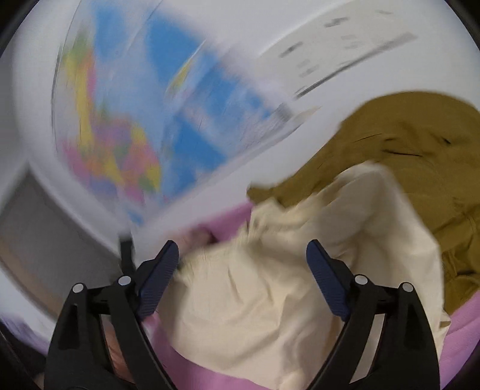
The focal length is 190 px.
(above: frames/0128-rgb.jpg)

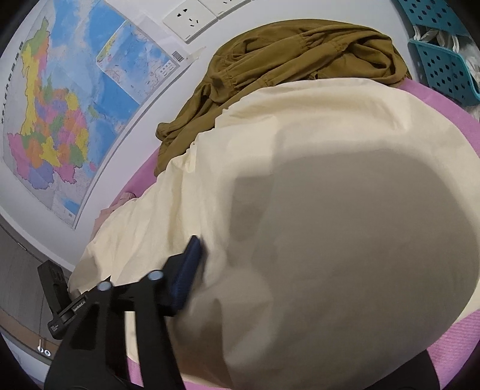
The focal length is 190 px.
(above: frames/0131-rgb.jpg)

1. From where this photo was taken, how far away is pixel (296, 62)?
16.7 centimeters
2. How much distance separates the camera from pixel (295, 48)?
16.7 centimeters
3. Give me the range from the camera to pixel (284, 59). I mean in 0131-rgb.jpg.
17.5 centimeters
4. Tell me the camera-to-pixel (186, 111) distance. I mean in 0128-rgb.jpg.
31.8 centimeters
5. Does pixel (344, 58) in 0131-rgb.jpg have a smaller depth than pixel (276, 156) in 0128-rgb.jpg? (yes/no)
Yes
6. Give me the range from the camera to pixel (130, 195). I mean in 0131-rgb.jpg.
54.3 centimeters
